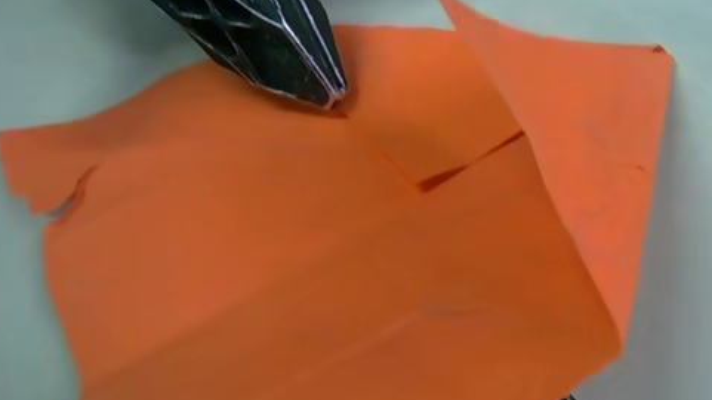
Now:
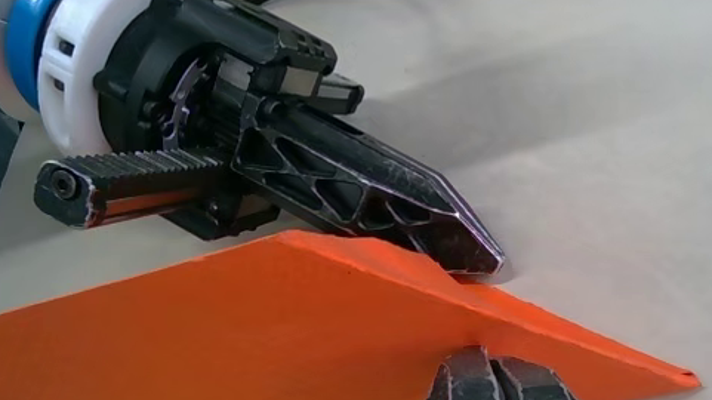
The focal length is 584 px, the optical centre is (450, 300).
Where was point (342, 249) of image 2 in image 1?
moved
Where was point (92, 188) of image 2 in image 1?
out of view
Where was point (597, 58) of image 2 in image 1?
out of view
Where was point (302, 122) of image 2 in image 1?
out of view
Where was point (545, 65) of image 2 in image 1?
out of view
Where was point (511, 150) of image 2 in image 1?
out of view
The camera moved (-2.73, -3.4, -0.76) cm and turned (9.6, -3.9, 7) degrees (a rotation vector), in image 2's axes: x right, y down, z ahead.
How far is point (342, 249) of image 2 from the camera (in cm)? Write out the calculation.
Match in image 1: it moved, so can't triangulate
Depth by eye: about 9.8 cm
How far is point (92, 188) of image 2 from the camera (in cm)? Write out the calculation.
Match in image 1: out of view, so can't triangulate
Depth by eye: about 11.9 cm
